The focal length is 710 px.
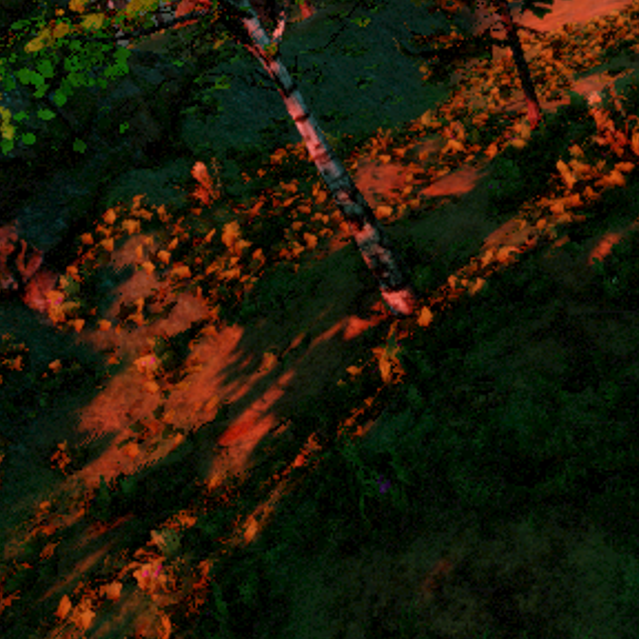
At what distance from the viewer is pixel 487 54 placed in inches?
396

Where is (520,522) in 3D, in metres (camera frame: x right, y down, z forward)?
(1.28, 1.23, 4.65)

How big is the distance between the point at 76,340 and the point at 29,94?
4.69 metres

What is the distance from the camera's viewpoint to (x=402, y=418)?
236 inches

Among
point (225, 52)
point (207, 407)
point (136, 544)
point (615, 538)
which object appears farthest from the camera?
point (225, 52)

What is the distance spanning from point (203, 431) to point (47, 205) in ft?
16.9

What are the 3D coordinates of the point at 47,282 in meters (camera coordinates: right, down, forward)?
(-3.88, -0.66, 11.09)

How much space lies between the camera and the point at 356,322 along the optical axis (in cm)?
849

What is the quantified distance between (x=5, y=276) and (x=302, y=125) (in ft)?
20.1

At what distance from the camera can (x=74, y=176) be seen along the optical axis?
1209 cm

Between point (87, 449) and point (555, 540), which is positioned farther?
point (87, 449)

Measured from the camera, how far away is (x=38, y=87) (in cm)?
601

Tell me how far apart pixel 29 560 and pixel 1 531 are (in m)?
0.68

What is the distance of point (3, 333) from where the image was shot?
10569mm

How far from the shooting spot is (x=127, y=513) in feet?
26.2

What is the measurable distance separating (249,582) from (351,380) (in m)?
2.38

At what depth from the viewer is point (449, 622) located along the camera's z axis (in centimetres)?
445

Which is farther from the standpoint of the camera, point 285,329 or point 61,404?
point 61,404

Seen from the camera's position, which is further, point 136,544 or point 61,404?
point 61,404

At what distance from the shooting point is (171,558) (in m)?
6.34

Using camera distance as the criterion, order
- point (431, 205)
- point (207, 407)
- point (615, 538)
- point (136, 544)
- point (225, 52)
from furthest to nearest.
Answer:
point (225, 52) > point (431, 205) > point (207, 407) > point (136, 544) > point (615, 538)

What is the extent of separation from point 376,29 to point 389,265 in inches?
533

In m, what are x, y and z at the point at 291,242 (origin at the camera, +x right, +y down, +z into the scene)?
(-0.36, -1.17, 10.40)
